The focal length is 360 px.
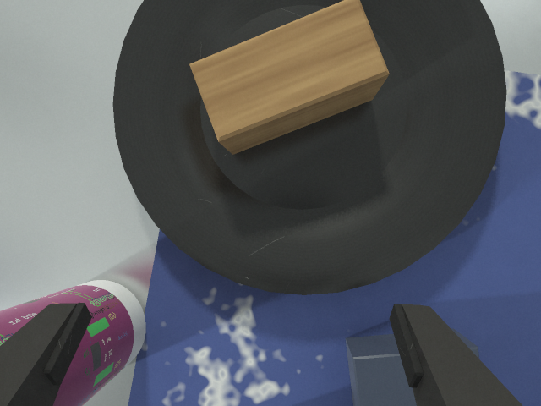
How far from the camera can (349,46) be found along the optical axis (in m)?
0.153

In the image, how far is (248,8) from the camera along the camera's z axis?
19.4 centimetres

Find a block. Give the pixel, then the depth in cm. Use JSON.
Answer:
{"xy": [291, 76], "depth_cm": 15.5}

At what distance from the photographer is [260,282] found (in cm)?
17.7

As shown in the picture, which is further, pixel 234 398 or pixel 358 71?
pixel 234 398

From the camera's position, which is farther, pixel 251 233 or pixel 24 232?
pixel 24 232

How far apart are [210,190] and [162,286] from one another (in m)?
0.061

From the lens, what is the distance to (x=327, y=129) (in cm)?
19.1

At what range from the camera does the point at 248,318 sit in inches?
7.72

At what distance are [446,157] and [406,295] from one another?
74 millimetres

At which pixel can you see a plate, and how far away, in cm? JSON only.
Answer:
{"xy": [323, 172], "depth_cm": 19.1}

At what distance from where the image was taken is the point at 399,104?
189 millimetres

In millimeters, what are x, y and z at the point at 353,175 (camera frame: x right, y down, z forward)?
(44, -14, 190)

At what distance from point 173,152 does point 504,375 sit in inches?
8.12

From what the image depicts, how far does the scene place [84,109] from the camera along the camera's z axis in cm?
20.7

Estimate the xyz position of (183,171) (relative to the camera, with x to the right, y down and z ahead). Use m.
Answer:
(-0.046, -0.017, 0.190)

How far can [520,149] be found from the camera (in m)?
0.187

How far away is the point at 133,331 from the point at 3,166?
12.4 cm
